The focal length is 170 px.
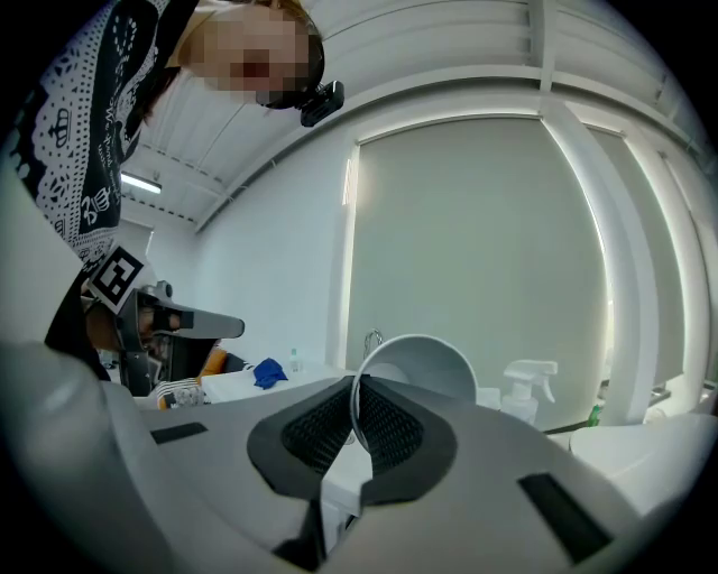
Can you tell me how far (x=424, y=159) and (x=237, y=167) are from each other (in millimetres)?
2406

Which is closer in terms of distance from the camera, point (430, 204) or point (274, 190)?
point (430, 204)

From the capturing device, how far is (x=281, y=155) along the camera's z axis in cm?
148.3

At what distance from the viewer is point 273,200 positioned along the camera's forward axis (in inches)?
53.89

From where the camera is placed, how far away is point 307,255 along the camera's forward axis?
3.292ft

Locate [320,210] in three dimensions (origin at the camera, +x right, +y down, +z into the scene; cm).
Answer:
(-26.0, -56.0, 103.4)

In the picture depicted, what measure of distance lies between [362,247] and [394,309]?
442 mm

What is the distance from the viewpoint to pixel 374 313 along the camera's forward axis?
92.8 centimetres

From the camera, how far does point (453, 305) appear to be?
2.466ft

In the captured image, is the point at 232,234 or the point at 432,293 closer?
the point at 432,293

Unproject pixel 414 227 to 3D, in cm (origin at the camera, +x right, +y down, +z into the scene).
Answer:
(31.6, -38.3, 89.3)

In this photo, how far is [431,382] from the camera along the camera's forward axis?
0.377ft

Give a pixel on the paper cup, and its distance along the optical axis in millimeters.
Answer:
(421, 366), 118 millimeters

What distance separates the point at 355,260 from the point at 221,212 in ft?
9.353

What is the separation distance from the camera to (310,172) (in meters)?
1.187

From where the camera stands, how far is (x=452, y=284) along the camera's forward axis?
2.516 feet

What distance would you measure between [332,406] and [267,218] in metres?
1.692

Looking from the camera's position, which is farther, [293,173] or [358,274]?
[293,173]
